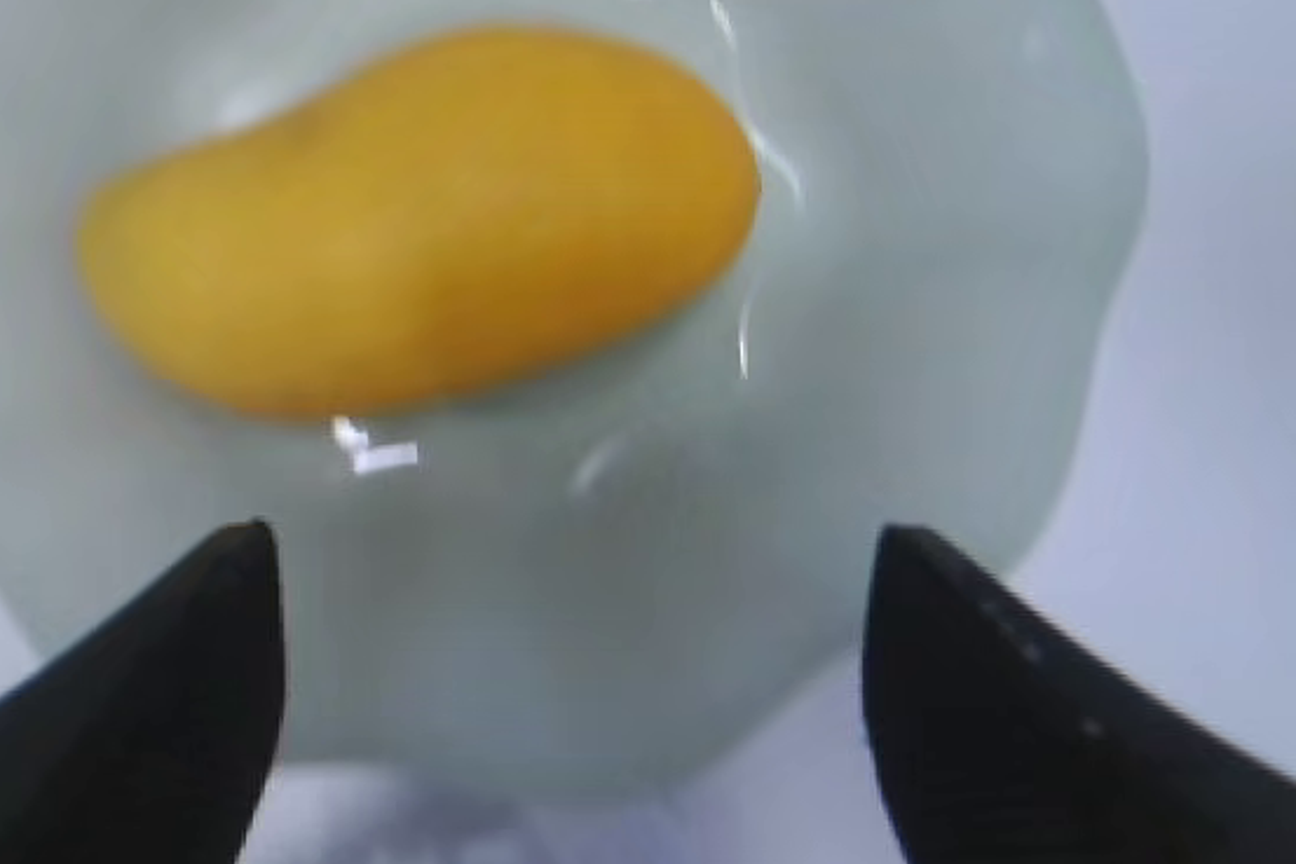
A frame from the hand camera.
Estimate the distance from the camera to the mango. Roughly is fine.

Roughly 18 centimetres from the viewpoint.

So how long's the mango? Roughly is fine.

Roughly 11 centimetres at its longest.

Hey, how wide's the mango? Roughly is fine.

The mango: about 6 centimetres.

